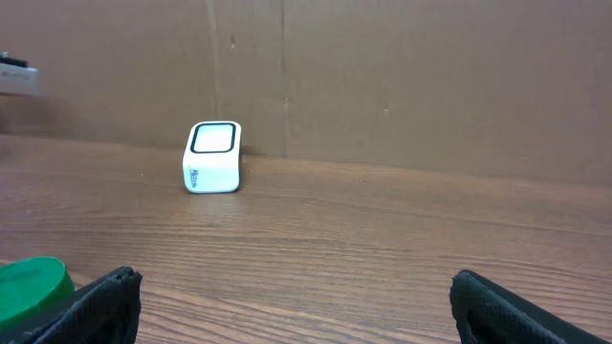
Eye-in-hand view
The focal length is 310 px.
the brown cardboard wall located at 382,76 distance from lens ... 552 millimetres
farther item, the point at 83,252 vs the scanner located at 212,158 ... The scanner located at 212,158
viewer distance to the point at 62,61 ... 686 millimetres
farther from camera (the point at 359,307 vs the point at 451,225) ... The point at 451,225
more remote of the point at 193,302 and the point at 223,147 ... The point at 223,147
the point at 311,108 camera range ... 603 millimetres
